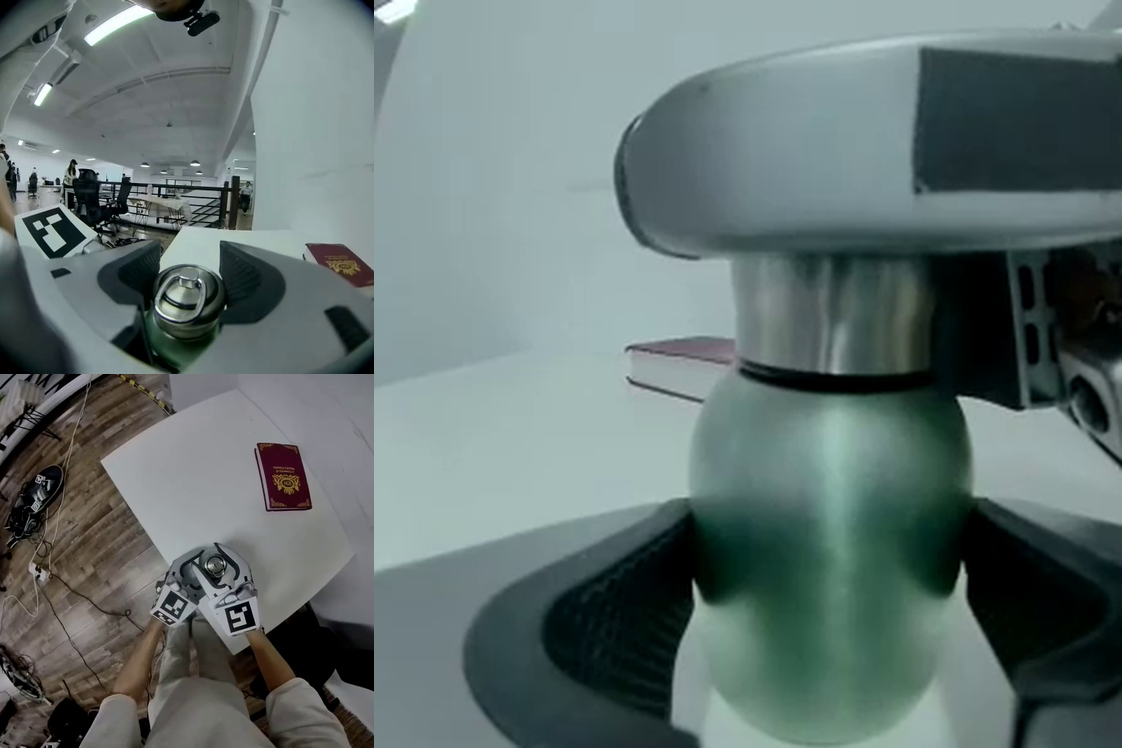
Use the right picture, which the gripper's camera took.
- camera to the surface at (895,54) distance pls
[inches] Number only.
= 1.5
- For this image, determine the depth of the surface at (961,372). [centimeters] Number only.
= 13.2
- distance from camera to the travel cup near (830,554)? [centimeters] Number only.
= 6.9
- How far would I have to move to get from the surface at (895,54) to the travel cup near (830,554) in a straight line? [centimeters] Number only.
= 8.5
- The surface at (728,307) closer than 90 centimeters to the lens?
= Yes.
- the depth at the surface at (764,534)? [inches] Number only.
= 2.9
